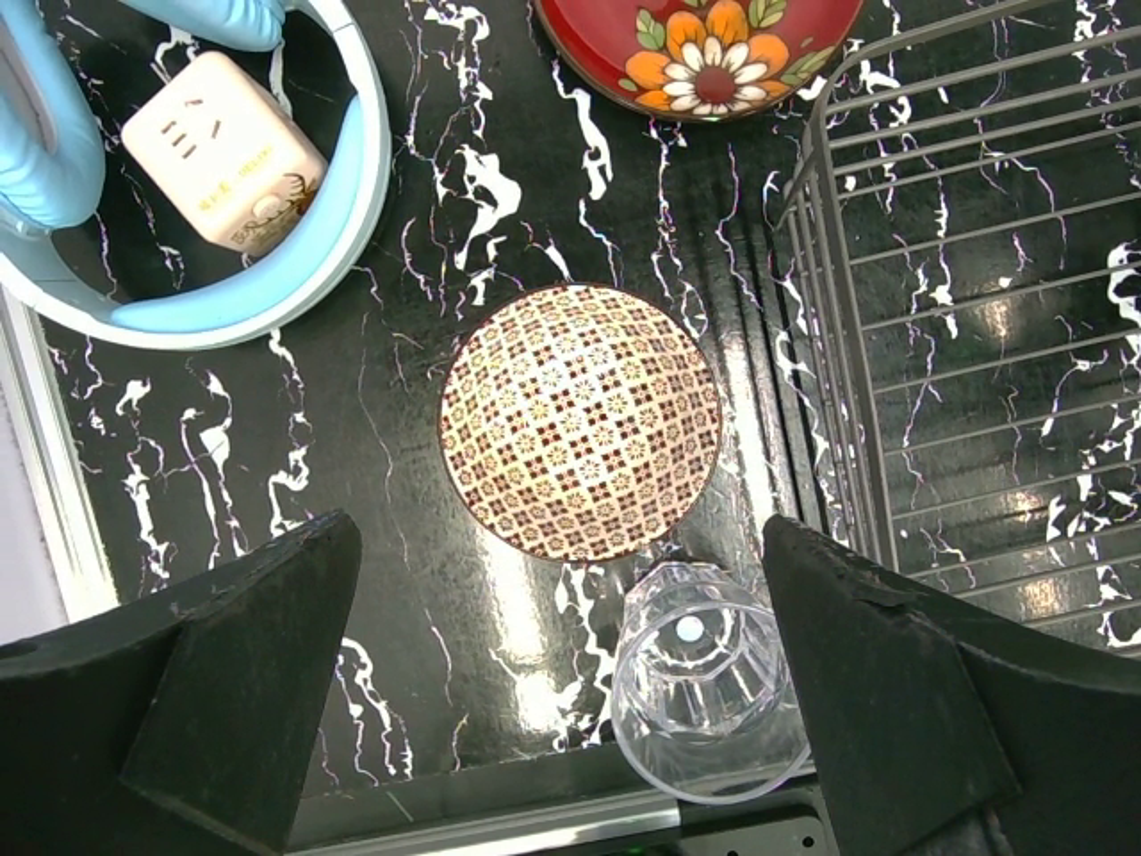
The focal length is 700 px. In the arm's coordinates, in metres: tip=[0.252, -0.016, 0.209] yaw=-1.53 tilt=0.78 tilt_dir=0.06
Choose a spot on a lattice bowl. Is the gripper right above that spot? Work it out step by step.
Lattice bowl: at (580, 423)
Spot straight below the gripper: (572, 459)
Error right in the image ≈ 0.003 m
Error up in the image ≈ 0.014 m
Image right, in the arm's axes = (cos(yaw), sin(yaw)) = (cos(-1.53), sin(-1.53)) = (0.041, -0.999)
Image up, in the arm's axes = (-sin(yaw), cos(yaw)) = (0.999, 0.041)
Move = error right * image right + error up * image up = 0.003 * (0.041, -0.999) + 0.014 * (0.999, 0.041) = (0.014, -0.002) m
New position = tip + move = (0.252, -0.016) + (0.014, -0.002) = (0.266, -0.018) m
Distance to move = sqrt(0.014^2 + (-0.002)^2) = 0.014 m
Lined up (within 0.02 m)? 0.014 < 0.02, so yes
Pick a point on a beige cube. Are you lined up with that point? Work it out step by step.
Beige cube: at (195, 195)
Spot straight below the gripper: (572, 459)
Error right in the image ≈ -0.156 m
Error up in the image ≈ 0.104 m
Image right, in the arm's axes = (cos(yaw), sin(yaw)) = (cos(-1.53), sin(-1.53)) = (0.041, -0.999)
Image up, in the arm's axes = (-sin(yaw), cos(yaw)) = (0.999, 0.041)
Move = error right * image right + error up * image up = -0.156 * (0.041, -0.999) + 0.104 * (0.999, 0.041) = (0.097, 0.160) m
New position = tip + move = (0.252, -0.016) + (0.097, 0.160) = (0.349, 0.144) m
Distance to move = sqrt(0.097^2 + 0.160^2) = 0.187 m
Lined up (within 0.02 m)? 0.187 >= 0.02, so no
